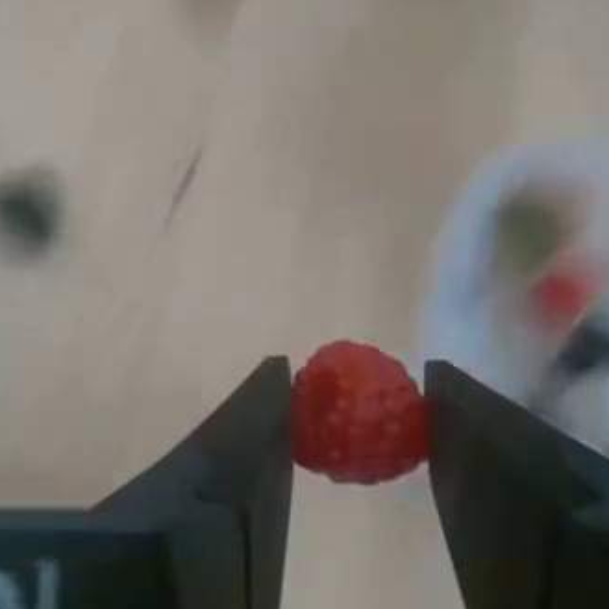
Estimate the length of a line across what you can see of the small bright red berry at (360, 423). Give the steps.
Real size ≈ 2.4 cm
Opposite edges: (360, 343), (360, 484)
Apparent size = 484 - 343 = 141 px
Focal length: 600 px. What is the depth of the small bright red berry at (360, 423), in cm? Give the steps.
Depth = focal length · real size / apparent size = 600 · 2.4 / 141 = 10.2 cm
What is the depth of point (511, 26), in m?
0.29
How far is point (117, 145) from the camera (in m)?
0.23
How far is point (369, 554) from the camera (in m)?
0.23
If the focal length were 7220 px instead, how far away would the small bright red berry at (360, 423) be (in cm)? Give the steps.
Depth = focal length · real size / apparent size = 7220 · 2.4 / 141 = 122.9 cm
